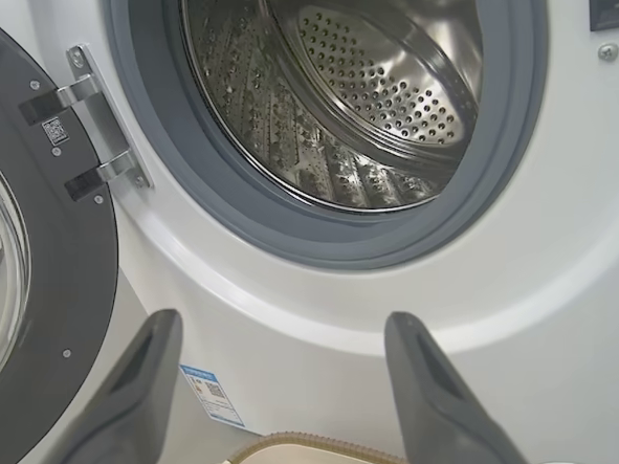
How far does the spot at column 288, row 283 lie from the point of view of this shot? 48.2 centimeters
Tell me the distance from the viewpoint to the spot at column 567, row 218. 32.3 centimeters
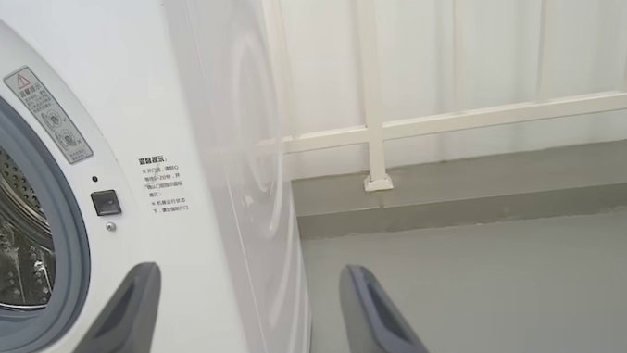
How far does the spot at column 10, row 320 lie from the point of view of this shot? 47.5 centimeters
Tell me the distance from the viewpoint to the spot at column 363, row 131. 126.8 centimeters
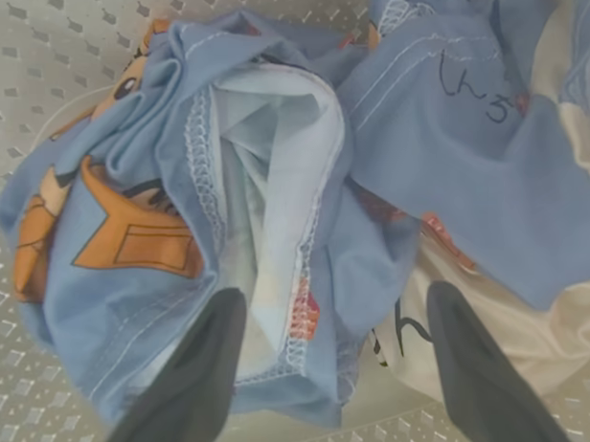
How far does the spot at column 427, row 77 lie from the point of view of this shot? 15.4 centimeters
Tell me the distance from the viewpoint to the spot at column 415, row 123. 15.3 centimeters
